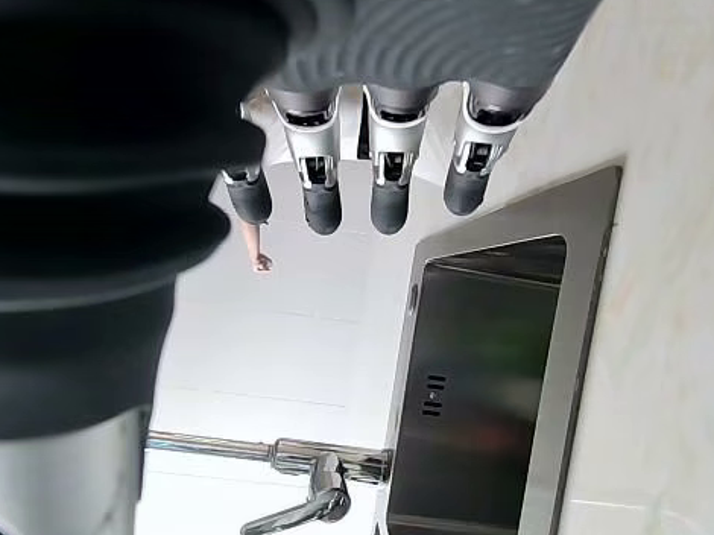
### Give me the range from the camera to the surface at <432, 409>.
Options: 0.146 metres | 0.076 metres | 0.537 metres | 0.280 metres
0.537 metres

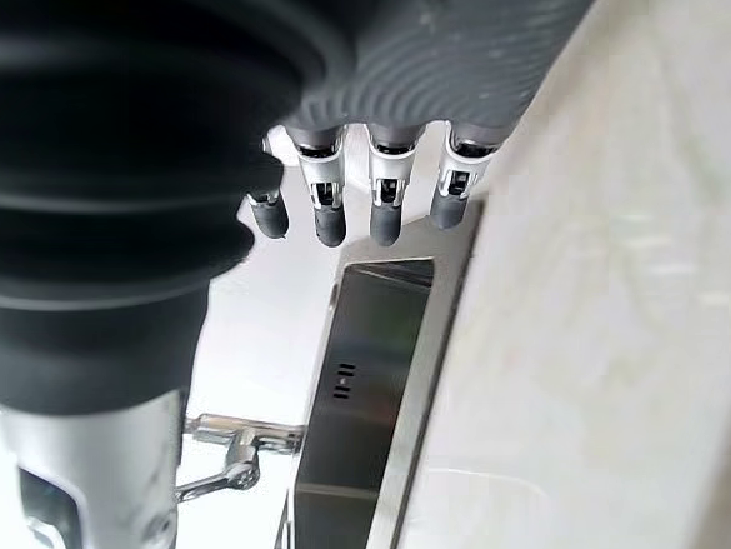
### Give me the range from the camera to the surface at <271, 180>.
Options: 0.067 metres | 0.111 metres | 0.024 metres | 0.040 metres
0.067 metres

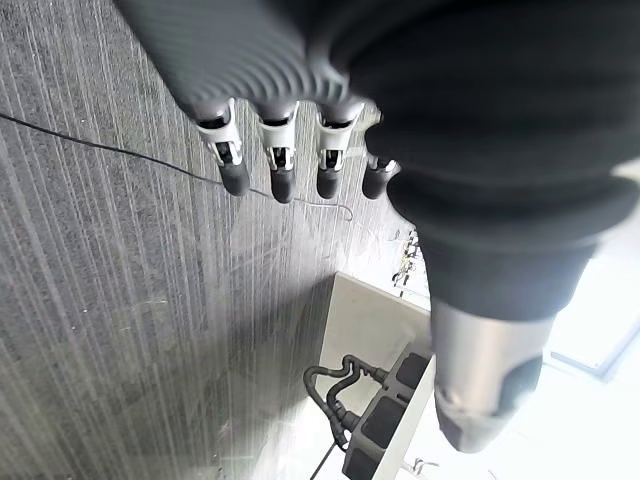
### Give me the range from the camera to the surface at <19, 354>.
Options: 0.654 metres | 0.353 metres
0.654 metres

